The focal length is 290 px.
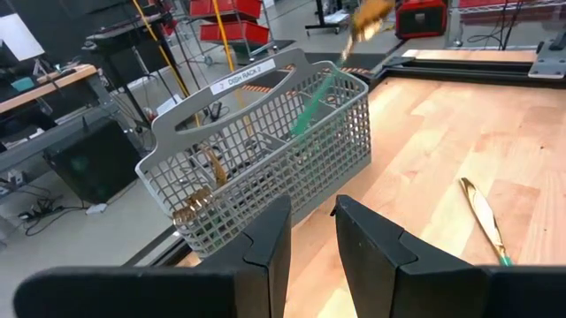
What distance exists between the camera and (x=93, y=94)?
7.047ft

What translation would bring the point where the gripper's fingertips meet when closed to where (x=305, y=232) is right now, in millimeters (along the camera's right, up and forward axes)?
(18, -79, 289)

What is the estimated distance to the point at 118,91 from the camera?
257.0 centimetres

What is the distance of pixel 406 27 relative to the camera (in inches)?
116.27

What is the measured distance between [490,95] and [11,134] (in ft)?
8.73

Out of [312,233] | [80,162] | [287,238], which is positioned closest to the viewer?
[287,238]

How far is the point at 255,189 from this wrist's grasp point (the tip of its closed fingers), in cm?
24.1

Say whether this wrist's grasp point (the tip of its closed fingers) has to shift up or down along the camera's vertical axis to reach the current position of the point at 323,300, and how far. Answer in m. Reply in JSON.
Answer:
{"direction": "down", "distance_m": 0.135}

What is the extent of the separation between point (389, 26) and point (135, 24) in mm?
2713

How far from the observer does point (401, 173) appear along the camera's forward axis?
1.449 ft

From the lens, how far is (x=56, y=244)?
1831mm

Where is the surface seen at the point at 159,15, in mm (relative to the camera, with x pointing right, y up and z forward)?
(-1002, 1170, 2263)

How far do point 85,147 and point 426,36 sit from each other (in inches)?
124.67

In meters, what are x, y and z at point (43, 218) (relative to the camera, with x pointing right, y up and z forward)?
(-1.801, -0.422, 2.111)

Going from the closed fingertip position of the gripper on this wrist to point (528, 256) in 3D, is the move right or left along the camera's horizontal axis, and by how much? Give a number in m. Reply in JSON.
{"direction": "right", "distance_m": 0.247}

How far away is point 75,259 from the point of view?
1666mm

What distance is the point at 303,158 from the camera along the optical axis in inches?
14.92

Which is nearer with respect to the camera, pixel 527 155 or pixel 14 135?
pixel 527 155

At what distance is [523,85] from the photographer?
54.4cm

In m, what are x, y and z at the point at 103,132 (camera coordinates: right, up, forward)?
(-1.263, 0.208, 1.968)

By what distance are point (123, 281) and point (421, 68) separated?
0.75 m

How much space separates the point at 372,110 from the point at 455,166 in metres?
0.22

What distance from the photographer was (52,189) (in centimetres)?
227.1

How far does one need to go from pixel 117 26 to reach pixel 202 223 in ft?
8.27

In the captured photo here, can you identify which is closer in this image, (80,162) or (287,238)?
(287,238)

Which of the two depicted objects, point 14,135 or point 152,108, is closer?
point 14,135

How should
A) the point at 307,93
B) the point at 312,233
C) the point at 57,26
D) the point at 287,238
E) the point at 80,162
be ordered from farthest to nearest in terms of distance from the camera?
the point at 57,26, the point at 80,162, the point at 307,93, the point at 312,233, the point at 287,238
